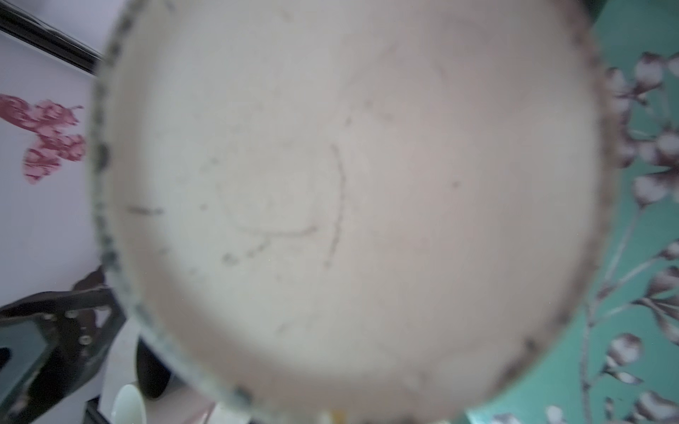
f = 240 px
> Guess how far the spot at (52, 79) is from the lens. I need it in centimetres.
52.3 centimetres
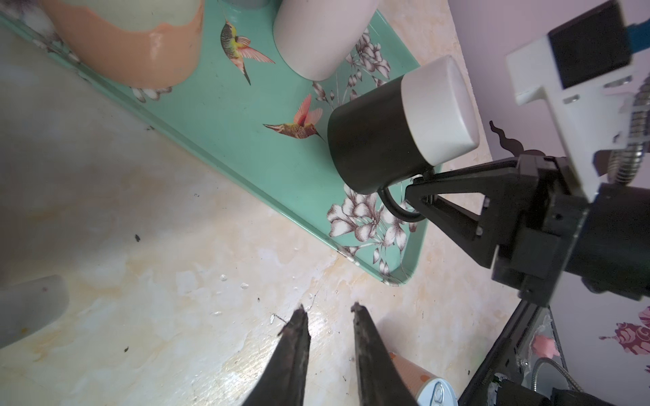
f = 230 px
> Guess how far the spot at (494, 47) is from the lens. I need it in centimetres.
50.4 centimetres
